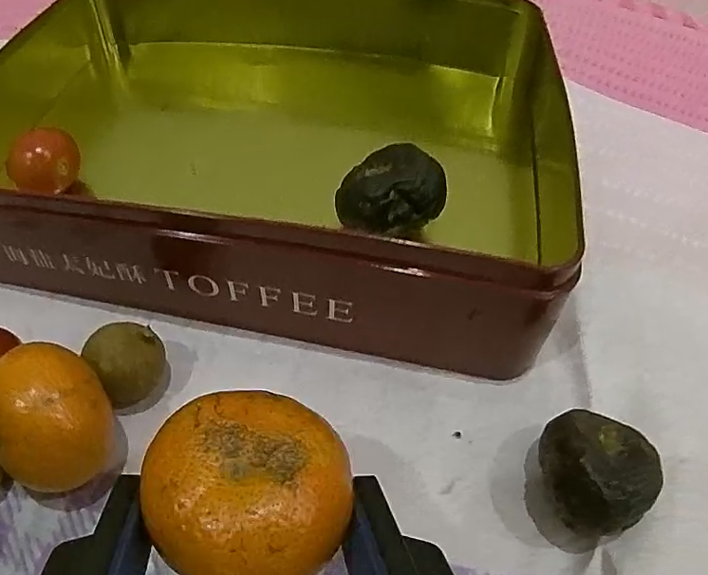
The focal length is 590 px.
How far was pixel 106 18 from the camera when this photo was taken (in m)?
0.281

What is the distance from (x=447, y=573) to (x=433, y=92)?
233 mm

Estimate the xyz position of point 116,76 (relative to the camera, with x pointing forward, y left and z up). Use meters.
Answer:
(0.283, 0.124, 0.118)

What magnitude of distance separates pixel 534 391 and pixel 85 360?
0.136 meters

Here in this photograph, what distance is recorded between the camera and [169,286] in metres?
0.172

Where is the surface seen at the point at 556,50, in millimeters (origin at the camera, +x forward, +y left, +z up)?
(309, -123, 138)

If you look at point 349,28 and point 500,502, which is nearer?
point 500,502

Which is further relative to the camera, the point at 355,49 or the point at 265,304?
the point at 355,49

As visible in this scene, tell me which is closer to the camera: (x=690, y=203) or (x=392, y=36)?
(x=690, y=203)

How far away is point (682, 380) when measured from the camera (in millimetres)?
179

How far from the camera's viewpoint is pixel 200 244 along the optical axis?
0.154 metres

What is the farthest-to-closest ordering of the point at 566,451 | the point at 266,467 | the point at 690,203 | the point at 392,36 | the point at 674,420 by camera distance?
the point at 392,36
the point at 690,203
the point at 674,420
the point at 566,451
the point at 266,467

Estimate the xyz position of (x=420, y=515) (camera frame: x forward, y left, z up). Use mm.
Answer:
(150, -20, -61)

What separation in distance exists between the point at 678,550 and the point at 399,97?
0.220 metres

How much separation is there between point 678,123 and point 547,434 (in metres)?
0.223

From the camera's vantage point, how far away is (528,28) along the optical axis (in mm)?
248

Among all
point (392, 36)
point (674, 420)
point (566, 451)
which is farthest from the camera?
point (392, 36)

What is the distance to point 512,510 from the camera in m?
0.152

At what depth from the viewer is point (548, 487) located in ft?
0.475

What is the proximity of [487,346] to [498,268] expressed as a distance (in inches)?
1.24

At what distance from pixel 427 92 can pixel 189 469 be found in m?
0.226

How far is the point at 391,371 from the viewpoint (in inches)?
6.99

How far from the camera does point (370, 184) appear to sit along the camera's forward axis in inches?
7.43
